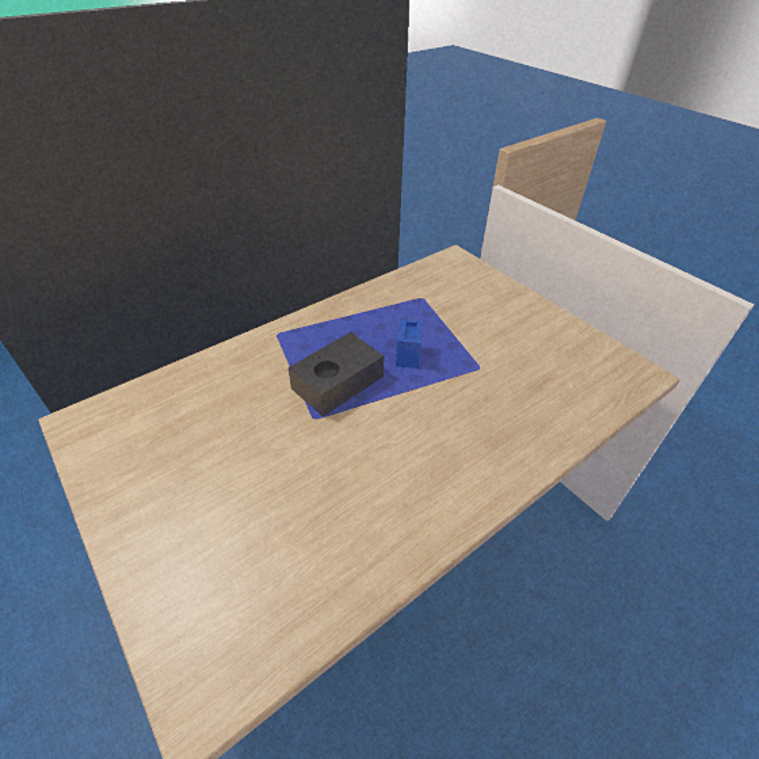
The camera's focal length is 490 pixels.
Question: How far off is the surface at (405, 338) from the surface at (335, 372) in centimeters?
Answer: Around 15.2 centimetres.

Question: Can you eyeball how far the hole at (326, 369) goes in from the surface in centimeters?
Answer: Around 1.8 centimetres.

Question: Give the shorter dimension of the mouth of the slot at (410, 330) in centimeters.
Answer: Around 2.1 centimetres.

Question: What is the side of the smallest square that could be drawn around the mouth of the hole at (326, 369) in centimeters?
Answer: Around 4.6 centimetres.

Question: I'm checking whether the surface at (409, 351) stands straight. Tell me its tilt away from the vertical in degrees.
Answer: Around 0 degrees.

